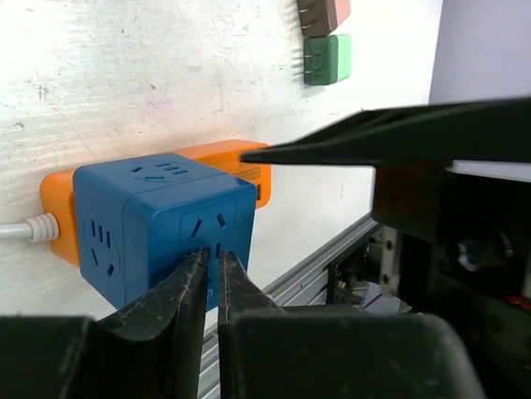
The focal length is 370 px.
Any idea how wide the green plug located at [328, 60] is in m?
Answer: approximately 0.045 m
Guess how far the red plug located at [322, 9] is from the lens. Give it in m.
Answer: approximately 0.299 m
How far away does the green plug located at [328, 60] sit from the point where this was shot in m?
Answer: approximately 0.319 m
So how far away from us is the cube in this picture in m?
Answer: approximately 0.128 m
